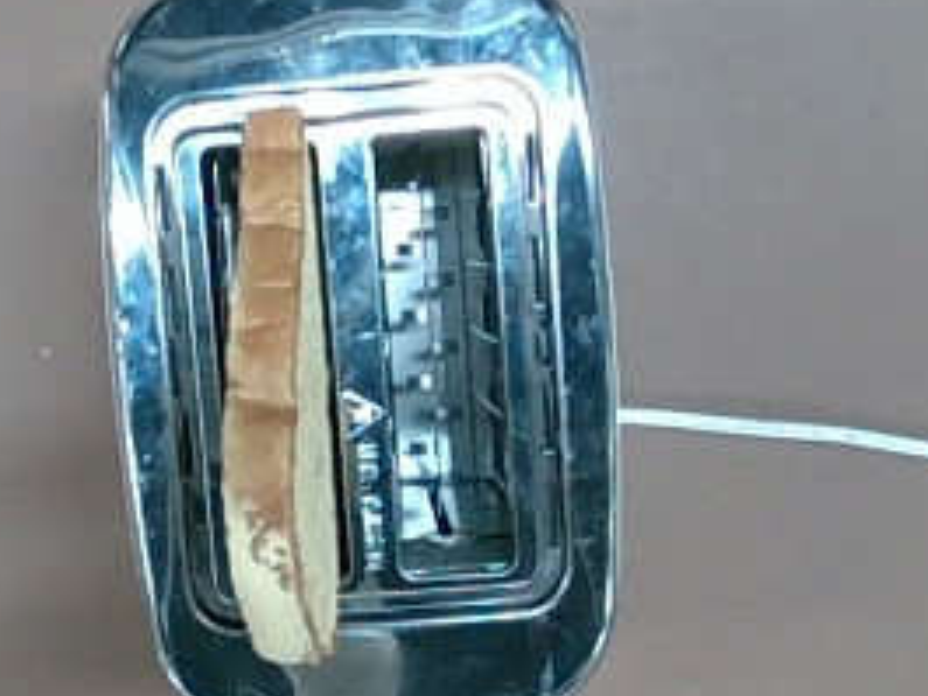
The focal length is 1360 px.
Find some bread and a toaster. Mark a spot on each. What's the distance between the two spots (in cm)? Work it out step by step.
Bread: pixel (274, 442), depth: about 33.7 cm
Toaster: pixel (432, 64), depth: about 40.3 cm
Offset across the image: about 11.9 cm
Depth offset = 40.3 - 33.7 = 6.6 cm
Straight-line distance = sqrt(offset across the image^2 + depth offset^2) = sqrt(11.9^2 + 6.6^2) = 13.6 cm
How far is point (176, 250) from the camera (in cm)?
41.6
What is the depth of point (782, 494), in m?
0.594
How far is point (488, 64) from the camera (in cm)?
40.3
